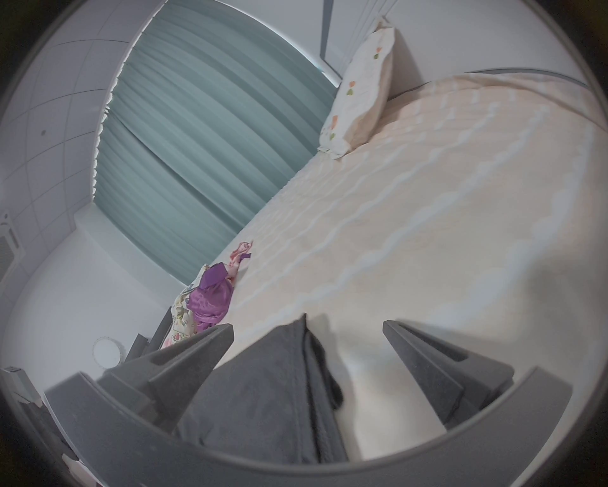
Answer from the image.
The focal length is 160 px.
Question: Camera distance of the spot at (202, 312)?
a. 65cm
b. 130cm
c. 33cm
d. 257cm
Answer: c

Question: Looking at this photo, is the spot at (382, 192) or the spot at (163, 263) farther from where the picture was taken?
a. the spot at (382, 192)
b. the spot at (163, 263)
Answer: b

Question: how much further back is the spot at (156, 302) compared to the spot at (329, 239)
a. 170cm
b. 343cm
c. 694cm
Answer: a

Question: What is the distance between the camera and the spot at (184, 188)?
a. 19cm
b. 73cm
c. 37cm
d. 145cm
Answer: d

